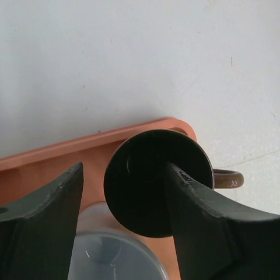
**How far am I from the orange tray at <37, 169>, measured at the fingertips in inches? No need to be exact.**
4 in

